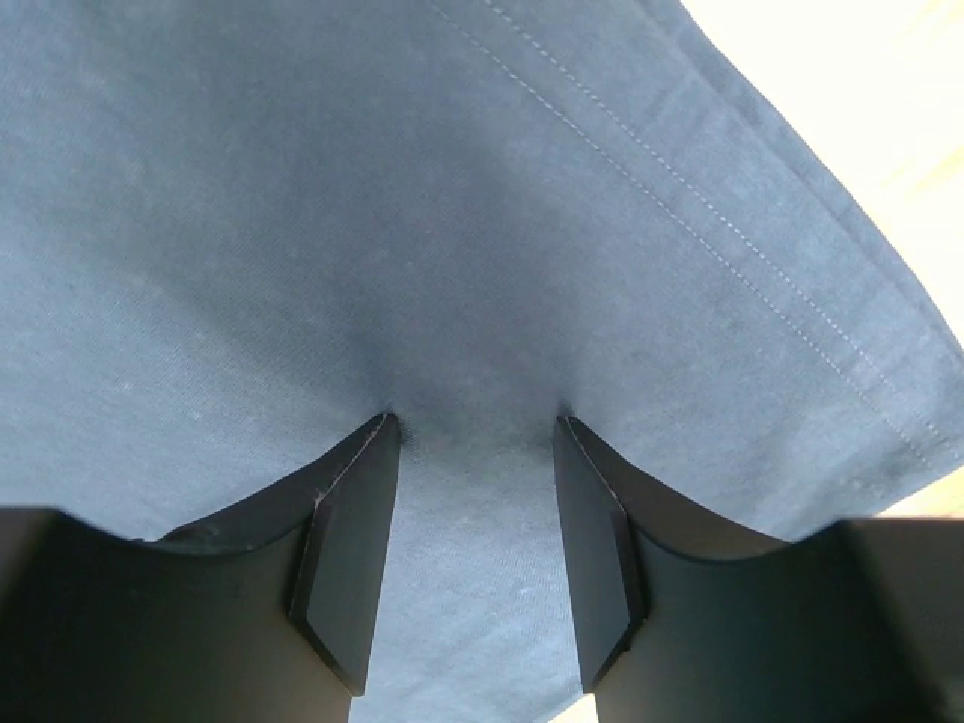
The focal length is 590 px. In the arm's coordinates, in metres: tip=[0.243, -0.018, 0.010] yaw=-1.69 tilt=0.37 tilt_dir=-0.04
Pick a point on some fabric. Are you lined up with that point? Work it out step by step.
Fabric: at (377, 226)
Where the gripper would land: (473, 423)
Error right in the image ≈ -0.020 m
Error up in the image ≈ 0.052 m
Image right, in the arm's axes = (cos(yaw), sin(yaw)) = (cos(-1.69), sin(-1.69)) = (-0.119, -0.993)
Image up, in the arm's axes = (-sin(yaw), cos(yaw)) = (0.993, -0.119)
Move = error right × image right + error up × image up = -0.020 × (-0.119, -0.993) + 0.052 × (0.993, -0.119) = (0.054, 0.014) m
Goal = tip + move = (0.243, -0.018) + (0.054, 0.014) = (0.297, -0.004) m
Length of the move = √(0.054² + 0.014²) = 0.056 m
Lined up (within 0.02 m)? 0.056 ≥ 0.02, so no
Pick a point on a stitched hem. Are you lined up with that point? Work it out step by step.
Stitched hem: at (784, 286)
Where the gripper would land: (473, 423)
Error right in the image ≈ 0.071 m
Error up in the image ≈ 0.039 m
Image right, in the arm's axes = (cos(yaw), sin(yaw)) = (cos(-1.69), sin(-1.69)) = (-0.119, -0.993)
Image up, in the arm's axes = (-sin(yaw), cos(yaw)) = (0.993, -0.119)
Move = error right × image right + error up × image up = 0.071 × (-0.119, -0.993) + 0.039 × (0.993, -0.119) = (0.030, -0.075) m
Goal = tip + move = (0.243, -0.018) + (0.030, -0.075) = (0.273, -0.093) m
Length of the move = √(0.030² + (-0.075)²) = 0.081 m
Lined up (within 0.02 m)? 0.081 ≥ 0.02, so no
